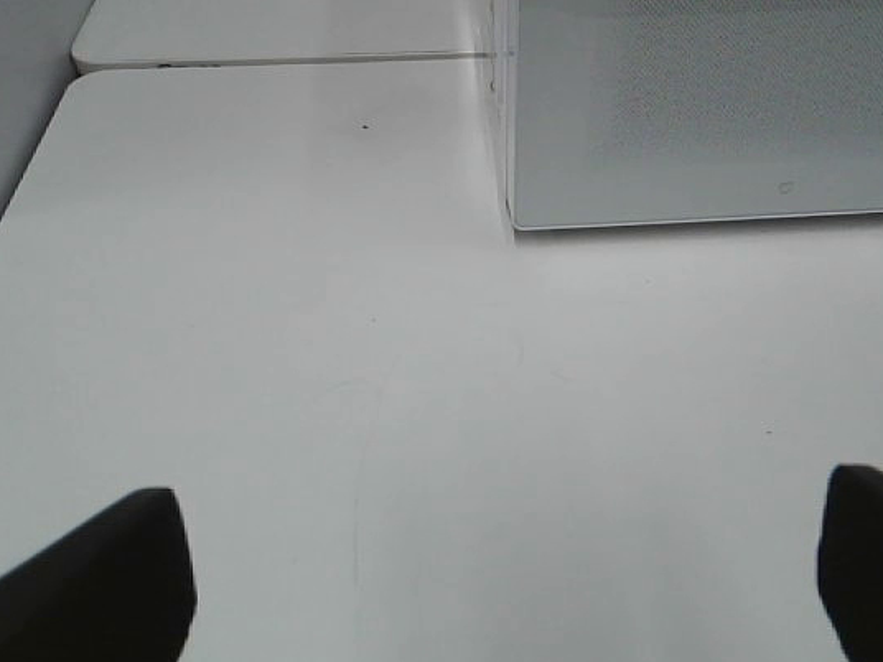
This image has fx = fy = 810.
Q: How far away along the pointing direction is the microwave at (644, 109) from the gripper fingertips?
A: 0.386m
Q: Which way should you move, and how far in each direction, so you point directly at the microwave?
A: 0.084m right / 0.039m up
